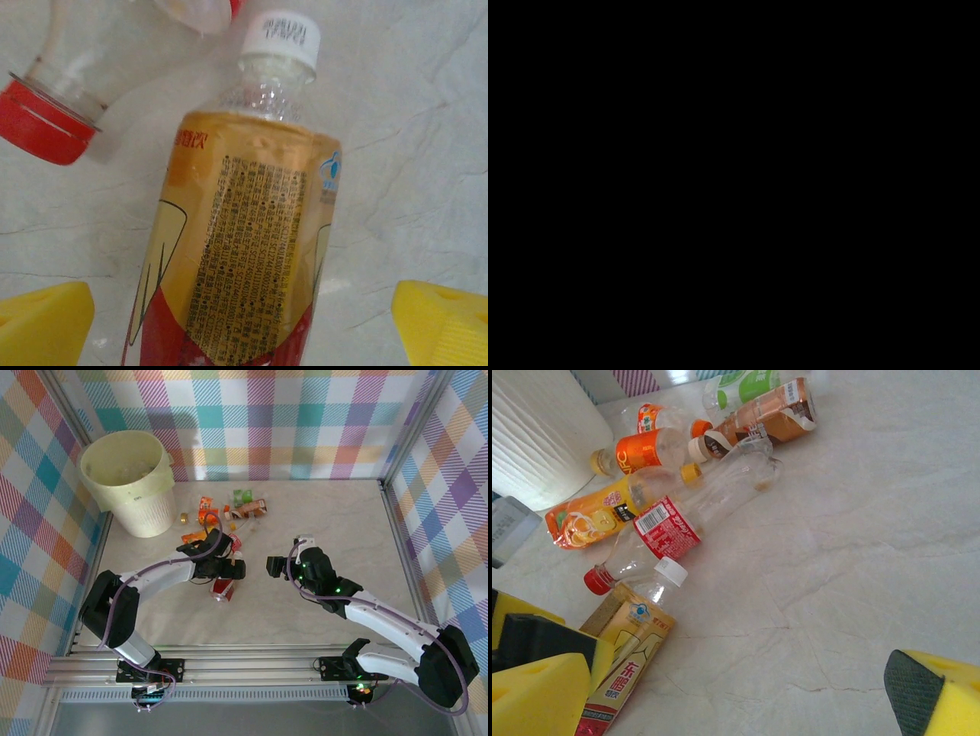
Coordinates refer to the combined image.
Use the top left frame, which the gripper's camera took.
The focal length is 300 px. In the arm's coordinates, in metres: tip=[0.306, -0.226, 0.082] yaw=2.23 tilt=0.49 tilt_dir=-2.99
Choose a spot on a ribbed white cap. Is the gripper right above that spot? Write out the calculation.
Ribbed white cap: at (279, 35)
Where the gripper would land: (242, 297)
Gap right in the picture ~ 0.018 m
Gap up in the picture ~ 0.089 m
Picture right, in the arm's axes = (cos(yaw), sin(yaw)) = (cos(2.23), sin(2.23)) = (-0.612, 0.790)
Picture up, in the arm's axes = (-sin(yaw), cos(yaw)) = (-0.790, -0.612)
Move = gap right * picture right + gap up * picture up = 0.018 * (-0.612, 0.790) + 0.089 * (-0.790, -0.612) = (-0.081, -0.040) m
Goal = tip + move = (0.306, -0.226) + (-0.081, -0.040) = (0.225, -0.266) m
Distance to move = sqrt((-0.081)**2 + (-0.040)**2) = 0.090 m
Lined up (within 0.02 m)? 0.090 >= 0.02, so no
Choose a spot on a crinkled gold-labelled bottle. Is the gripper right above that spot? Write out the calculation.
Crinkled gold-labelled bottle: at (248, 229)
Where the gripper would land: (242, 297)
Gap right in the picture ~ 0.002 m
Gap up in the picture ~ 0.022 m
Picture right, in the arm's axes = (cos(yaw), sin(yaw)) = (cos(2.23), sin(2.23)) = (-0.612, 0.790)
Picture up, in the arm's axes = (-sin(yaw), cos(yaw)) = (-0.790, -0.612)
Move = gap right * picture right + gap up * picture up = 0.002 * (-0.612, 0.790) + 0.022 * (-0.790, -0.612) = (-0.019, -0.012) m
Goal = tip + move = (0.306, -0.226) + (-0.019, -0.012) = (0.287, -0.238) m
Distance to move = sqrt((-0.019)**2 + (-0.012)**2) = 0.022 m
Lined up (within 0.02 m)? 0.022 >= 0.02, so no
